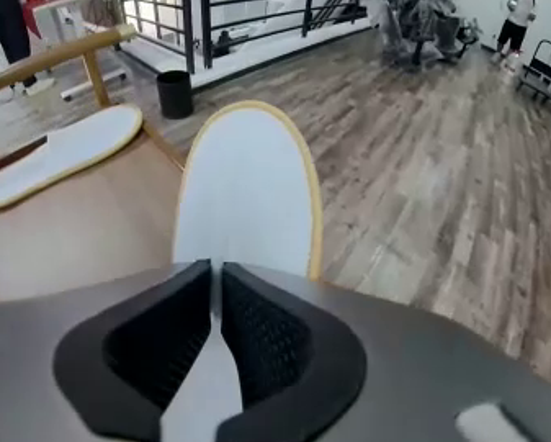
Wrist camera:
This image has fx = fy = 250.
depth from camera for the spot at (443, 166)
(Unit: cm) 144.6cm
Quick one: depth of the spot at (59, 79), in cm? 148.5cm
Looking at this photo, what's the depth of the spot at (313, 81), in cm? 185.2cm
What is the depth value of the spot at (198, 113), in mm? 1423mm
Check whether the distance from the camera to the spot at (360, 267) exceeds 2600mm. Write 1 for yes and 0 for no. 0
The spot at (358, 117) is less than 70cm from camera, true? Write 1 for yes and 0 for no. 0
